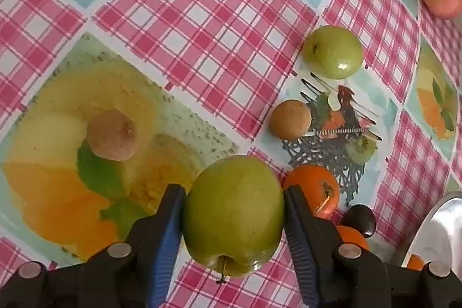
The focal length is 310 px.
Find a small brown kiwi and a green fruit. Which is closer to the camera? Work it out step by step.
Small brown kiwi: at (112, 137), depth ~ 13.7 cm
Green fruit: at (234, 201), depth ~ 9.8 cm
Comparison: 9.8 < 13.7
Closer: green fruit
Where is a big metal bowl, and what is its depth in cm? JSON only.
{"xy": [449, 235], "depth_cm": 28.0}
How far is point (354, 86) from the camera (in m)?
0.244
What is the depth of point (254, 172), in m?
0.106
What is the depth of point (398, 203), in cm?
24.6
